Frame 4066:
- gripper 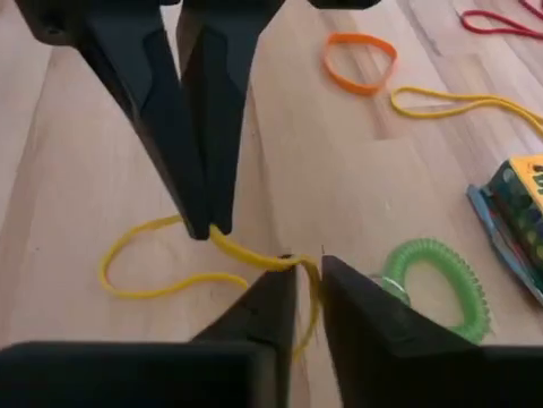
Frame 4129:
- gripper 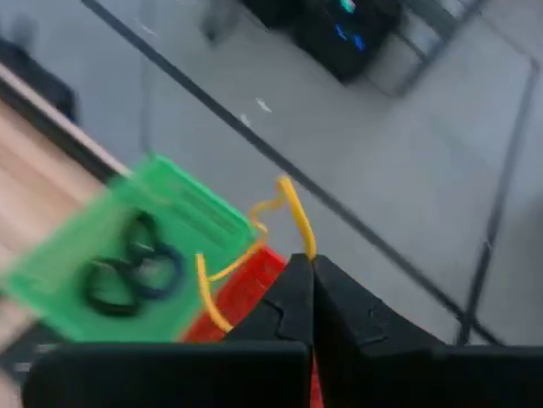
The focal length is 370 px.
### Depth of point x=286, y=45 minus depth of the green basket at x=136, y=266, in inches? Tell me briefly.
77.4 inches behind.

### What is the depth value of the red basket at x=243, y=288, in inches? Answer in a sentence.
I'd estimate 13.3 inches.

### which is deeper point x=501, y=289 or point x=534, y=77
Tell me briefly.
Point x=534, y=77, I'd say.

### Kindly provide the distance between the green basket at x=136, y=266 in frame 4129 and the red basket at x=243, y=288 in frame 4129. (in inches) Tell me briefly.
approx 3.8 inches

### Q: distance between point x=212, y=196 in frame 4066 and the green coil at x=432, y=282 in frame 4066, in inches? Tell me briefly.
5.0 inches or so.

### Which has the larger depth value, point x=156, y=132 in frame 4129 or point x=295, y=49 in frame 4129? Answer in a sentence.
The farther one is point x=295, y=49 in frame 4129.

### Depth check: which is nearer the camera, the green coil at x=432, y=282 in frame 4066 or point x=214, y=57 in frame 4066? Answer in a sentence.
Point x=214, y=57 in frame 4066 is closer.

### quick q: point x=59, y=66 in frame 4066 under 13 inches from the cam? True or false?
True

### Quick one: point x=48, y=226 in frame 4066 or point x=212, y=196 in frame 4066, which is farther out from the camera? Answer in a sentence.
Point x=48, y=226 in frame 4066 is the farther one.

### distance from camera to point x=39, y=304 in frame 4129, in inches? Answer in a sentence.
It's 10.0 inches away.

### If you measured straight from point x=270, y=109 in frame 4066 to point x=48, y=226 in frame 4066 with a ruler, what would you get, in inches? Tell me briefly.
Close to 5.6 inches.

